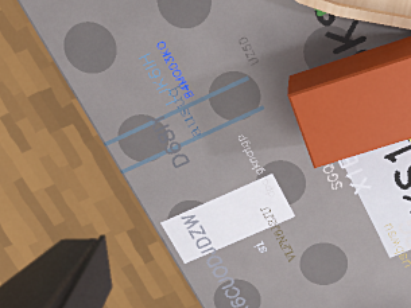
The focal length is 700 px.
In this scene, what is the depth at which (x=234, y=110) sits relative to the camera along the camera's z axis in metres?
0.362

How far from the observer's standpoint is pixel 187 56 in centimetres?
35.5

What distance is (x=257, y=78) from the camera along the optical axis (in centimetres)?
35.4

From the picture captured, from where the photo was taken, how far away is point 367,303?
1.291ft

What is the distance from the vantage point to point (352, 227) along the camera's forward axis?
0.378 meters

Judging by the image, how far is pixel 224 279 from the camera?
399 mm

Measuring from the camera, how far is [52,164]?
108.9cm
